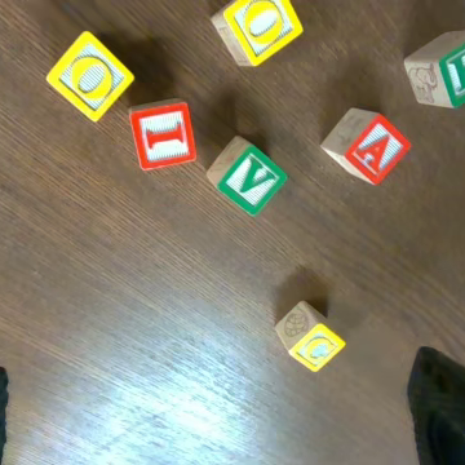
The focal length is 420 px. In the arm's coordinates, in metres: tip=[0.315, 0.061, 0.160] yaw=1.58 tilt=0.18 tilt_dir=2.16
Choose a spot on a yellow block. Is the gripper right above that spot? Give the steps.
Yellow block: pixel (320, 344)
Where the gripper would land: (150, 190)
Offset right in the image: about 0.109 m
Offset up in the image: about -0.102 m
Image right, in the arm's axes = (cos(yaw), sin(yaw)) = (cos(1.58), sin(1.58)) = (-0.009, 1.000)
Image up, in the arm's axes = (-sin(yaw), cos(yaw)) = (-1.000, -0.009)
Move = offset right * image right + offset up * image up = 0.109 * (-0.009, 1.000) + (-0.102) * (-1.000, -0.009) = (0.101, 0.110) m
Goal = tip + move = (0.315, 0.061) + (0.101, 0.110) = (0.416, 0.171) m
Length of the move = sqrt(0.101^2 + 0.110^2) = 0.149 m
Lined up (within 0.02 m)? 0.149 >= 0.02, so no
